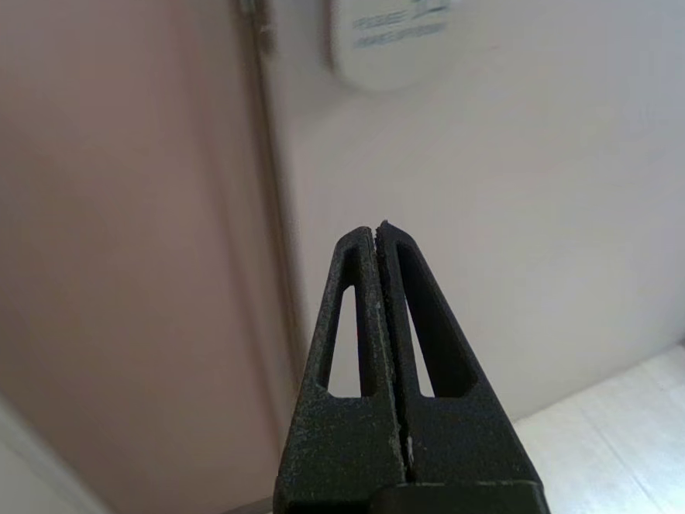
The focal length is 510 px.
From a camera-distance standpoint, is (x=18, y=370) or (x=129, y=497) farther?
(x=129, y=497)

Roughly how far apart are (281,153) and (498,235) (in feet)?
0.997

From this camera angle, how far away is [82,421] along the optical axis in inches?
24.46

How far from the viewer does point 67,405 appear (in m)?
0.596

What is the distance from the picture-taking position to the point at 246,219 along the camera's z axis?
0.491 m

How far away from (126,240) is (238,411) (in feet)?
1.129

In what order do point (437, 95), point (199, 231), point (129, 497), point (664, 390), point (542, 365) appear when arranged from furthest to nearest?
point (664, 390) → point (542, 365) → point (129, 497) → point (199, 231) → point (437, 95)

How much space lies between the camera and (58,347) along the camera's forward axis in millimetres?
535

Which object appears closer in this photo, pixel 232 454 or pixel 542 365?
pixel 232 454

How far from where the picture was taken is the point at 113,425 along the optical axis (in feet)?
2.120

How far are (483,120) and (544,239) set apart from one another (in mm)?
236

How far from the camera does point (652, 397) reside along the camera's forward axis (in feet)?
3.598

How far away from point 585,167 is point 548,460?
68.2 centimetres

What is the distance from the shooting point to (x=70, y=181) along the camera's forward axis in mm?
428

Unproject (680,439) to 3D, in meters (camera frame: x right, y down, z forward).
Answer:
(0.695, 0.375, 1.038)

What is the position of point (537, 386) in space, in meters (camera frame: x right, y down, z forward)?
(0.378, 0.252, 0.983)

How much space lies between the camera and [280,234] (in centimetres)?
49.4

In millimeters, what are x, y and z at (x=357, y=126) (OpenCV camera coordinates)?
(13, -110, 430)

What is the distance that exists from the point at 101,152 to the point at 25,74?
7.9 cm

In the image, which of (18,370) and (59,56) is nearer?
(59,56)

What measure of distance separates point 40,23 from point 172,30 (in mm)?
90

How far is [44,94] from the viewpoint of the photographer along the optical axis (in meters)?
0.377

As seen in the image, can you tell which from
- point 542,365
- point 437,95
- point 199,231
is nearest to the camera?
point 437,95
